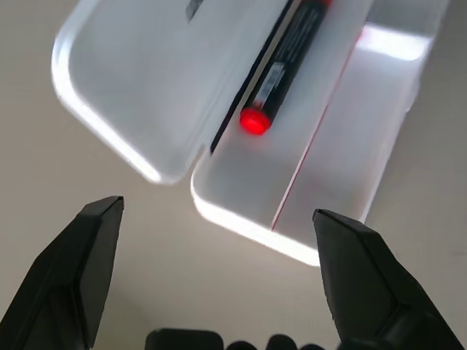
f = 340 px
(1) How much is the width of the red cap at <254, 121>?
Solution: 1.2 centimeters
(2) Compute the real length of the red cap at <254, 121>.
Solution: It comes to about 1.7 centimeters.
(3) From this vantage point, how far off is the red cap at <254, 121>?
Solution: The depth is 18.4 centimeters.
